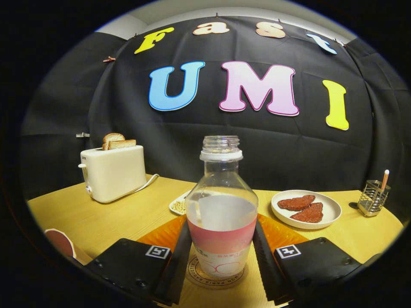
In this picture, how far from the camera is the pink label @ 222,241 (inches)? 3.5 inches
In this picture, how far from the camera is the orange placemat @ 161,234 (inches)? 3.8 inches
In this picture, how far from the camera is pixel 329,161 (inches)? 16.9 inches
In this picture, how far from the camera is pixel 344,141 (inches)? 15.5 inches
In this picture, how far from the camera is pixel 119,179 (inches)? 13.7 inches
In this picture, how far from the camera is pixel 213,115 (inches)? 21.6 inches
